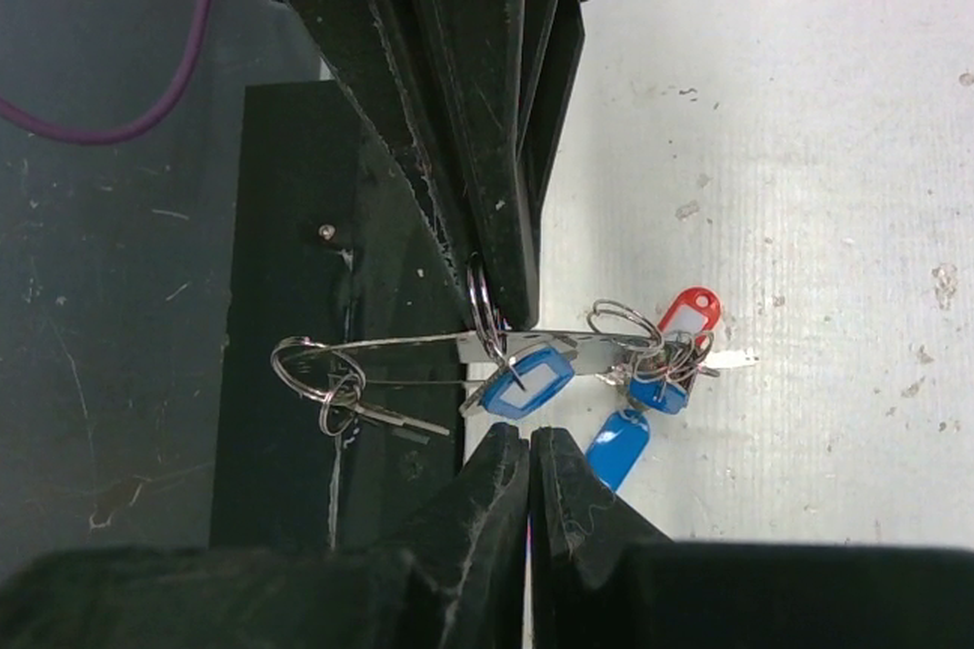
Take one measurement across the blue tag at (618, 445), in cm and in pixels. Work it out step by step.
Physical size ≈ 2.3 cm
Opposite edges: (598, 432), (638, 459)
Size in the image = √((638 - 598)² + (459 - 432)²) = 48 px
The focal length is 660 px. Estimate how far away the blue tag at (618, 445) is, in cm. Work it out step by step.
Depth = focal length × physical size / size in the image = 660 × 2.3 / 48 = 31.6 cm
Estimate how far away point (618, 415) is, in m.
0.317
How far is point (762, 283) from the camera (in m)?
0.314
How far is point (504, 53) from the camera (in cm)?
11.1
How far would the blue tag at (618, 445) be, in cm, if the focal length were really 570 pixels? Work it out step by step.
Depth = focal length × physical size / size in the image = 570 × 2.3 / 48 = 27.3 cm
